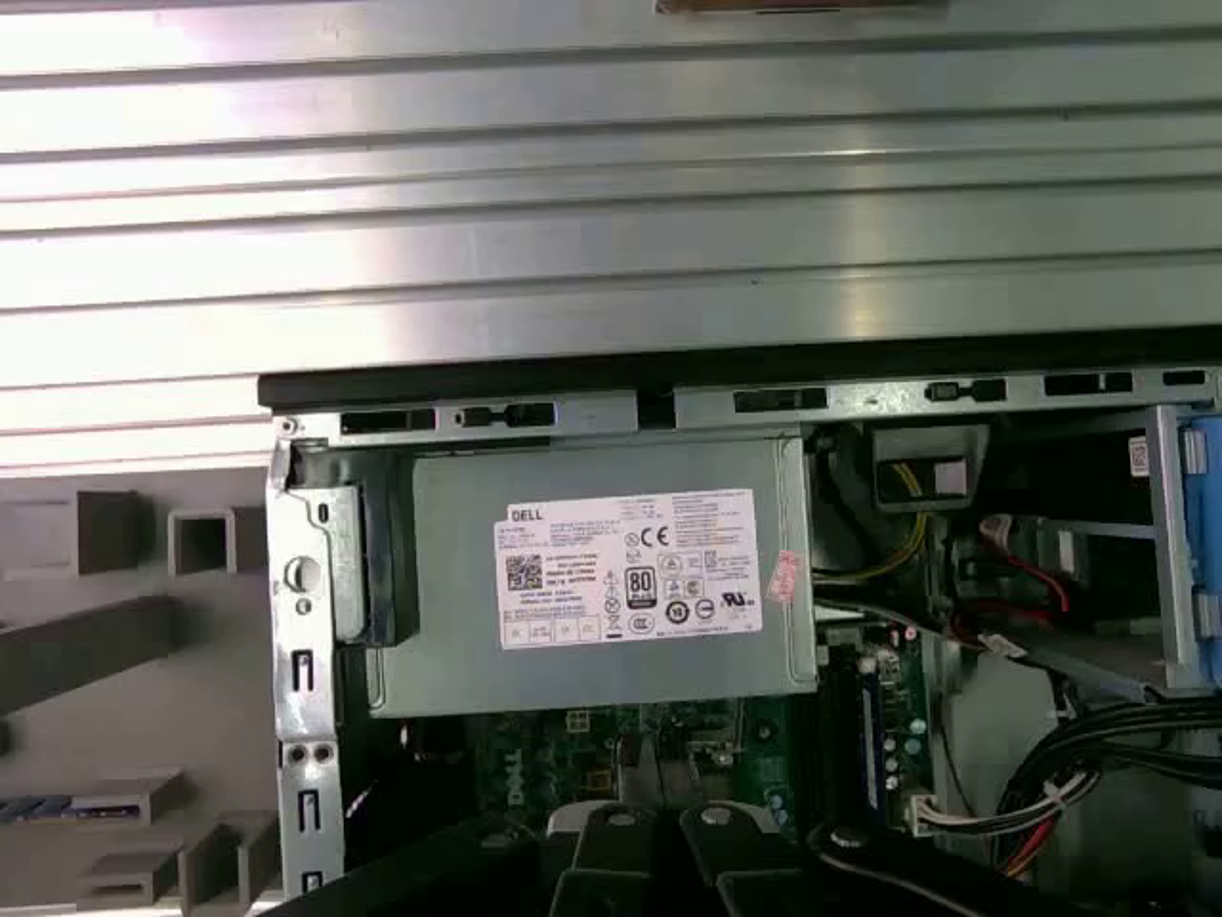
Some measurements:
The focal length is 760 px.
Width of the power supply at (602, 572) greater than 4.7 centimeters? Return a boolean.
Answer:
true
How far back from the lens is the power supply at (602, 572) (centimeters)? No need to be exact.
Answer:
22 centimeters
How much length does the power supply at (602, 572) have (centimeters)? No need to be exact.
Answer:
11 centimeters
